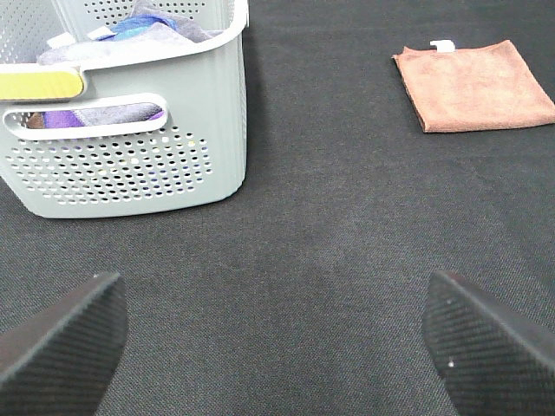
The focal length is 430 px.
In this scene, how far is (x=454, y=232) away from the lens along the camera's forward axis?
1.341 feet

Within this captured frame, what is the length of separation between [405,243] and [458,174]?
0.11 m

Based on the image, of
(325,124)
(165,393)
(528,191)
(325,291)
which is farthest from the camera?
(325,124)

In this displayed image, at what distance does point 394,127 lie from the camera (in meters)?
0.51

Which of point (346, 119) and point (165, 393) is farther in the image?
point (346, 119)

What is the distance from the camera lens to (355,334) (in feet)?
1.15

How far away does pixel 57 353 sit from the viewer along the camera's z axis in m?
0.08

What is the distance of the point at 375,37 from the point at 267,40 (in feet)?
0.52

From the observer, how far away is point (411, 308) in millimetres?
362

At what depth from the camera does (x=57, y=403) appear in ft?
0.27

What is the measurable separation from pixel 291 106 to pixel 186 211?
0.20 meters

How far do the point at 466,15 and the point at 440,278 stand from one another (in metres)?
0.67

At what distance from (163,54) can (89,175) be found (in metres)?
0.14

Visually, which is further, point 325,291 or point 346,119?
point 346,119

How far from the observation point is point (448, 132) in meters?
0.50

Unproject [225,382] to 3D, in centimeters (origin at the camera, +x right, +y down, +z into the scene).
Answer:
(-3.9, 14.7, 32.7)

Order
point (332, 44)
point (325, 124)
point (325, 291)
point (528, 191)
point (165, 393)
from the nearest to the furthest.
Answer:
point (165, 393), point (325, 291), point (528, 191), point (325, 124), point (332, 44)

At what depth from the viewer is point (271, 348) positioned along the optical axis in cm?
34.4

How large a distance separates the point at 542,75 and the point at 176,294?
0.52m

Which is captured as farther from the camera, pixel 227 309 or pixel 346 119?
pixel 346 119

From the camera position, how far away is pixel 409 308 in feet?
1.19

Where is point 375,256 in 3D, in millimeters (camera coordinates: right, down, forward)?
(91, 62, 395)

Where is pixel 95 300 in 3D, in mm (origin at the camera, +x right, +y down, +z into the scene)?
(-39, 24, 94)
